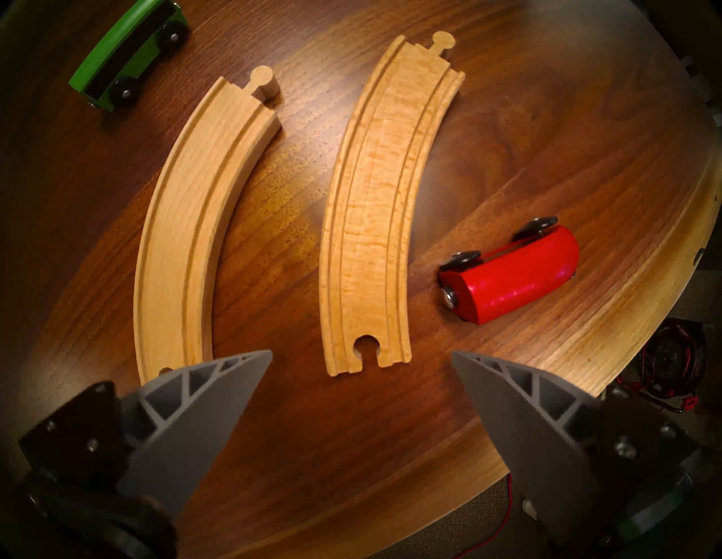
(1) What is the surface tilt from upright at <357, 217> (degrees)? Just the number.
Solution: 89
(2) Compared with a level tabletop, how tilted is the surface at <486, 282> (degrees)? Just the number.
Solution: 16
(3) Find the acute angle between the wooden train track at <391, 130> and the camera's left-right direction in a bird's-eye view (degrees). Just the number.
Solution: 79
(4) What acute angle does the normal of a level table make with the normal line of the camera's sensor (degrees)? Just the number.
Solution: 2
